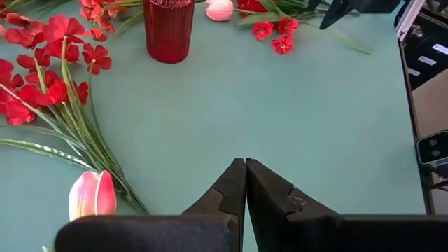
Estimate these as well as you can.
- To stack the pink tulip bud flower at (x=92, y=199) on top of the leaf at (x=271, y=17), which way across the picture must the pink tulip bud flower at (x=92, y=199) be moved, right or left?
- Right.
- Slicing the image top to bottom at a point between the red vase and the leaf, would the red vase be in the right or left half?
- Left.
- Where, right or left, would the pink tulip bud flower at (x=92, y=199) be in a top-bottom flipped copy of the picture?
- Left.
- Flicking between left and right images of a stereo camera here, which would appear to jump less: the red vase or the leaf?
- The leaf.
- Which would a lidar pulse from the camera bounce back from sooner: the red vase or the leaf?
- The red vase.
